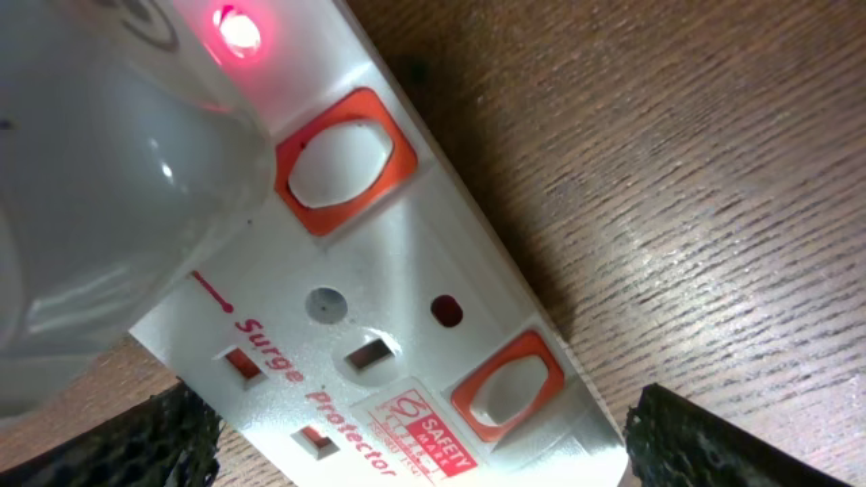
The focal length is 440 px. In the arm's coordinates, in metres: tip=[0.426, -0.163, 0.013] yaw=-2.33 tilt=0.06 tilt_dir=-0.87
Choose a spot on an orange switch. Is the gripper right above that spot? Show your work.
Orange switch: pixel (518, 380)
Spot straight below the gripper: (428, 403)
Offset right in the picture ≈ 0.017 m
Offset up in the picture ≈ 0.009 m
Picture right, in the arm's axes = (cos(yaw), sin(yaw)) = (cos(-2.33), sin(-2.33)) = (-0.688, -0.725)
Picture up, in the arm's axes = (-sin(yaw), cos(yaw)) = (0.725, -0.688)
Move = offset right * picture right + offset up * picture up = 0.017 * (-0.688, -0.725) + 0.009 * (0.725, -0.688) = (-0.005, -0.019) m
New position = tip + move = (0.426, -0.163) + (-0.005, -0.019) = (0.421, -0.182) m
Distance to move = sqrt((-0.005)^2 + (-0.019)^2) = 0.01965 m
Lined up (within 0.02 m)? 0.01965 < 0.02, so yes
